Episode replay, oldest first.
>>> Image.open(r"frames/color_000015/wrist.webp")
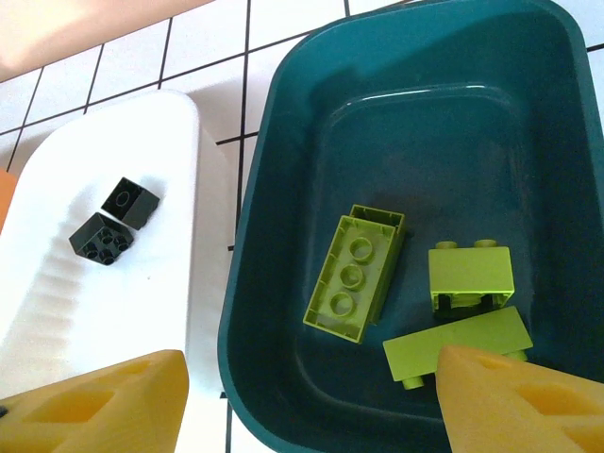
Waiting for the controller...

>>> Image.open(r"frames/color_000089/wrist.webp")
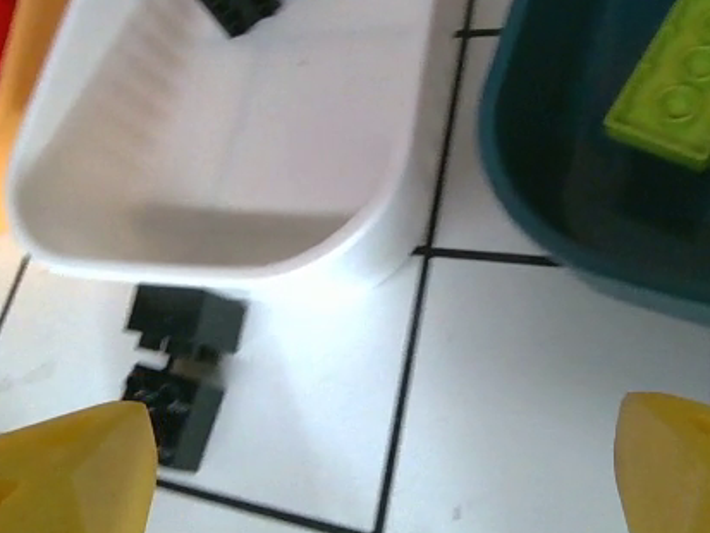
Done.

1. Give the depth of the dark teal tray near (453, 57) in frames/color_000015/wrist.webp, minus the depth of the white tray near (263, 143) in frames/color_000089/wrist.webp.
-65 mm.
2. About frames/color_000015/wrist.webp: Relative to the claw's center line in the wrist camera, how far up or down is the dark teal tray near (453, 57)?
66 mm up.
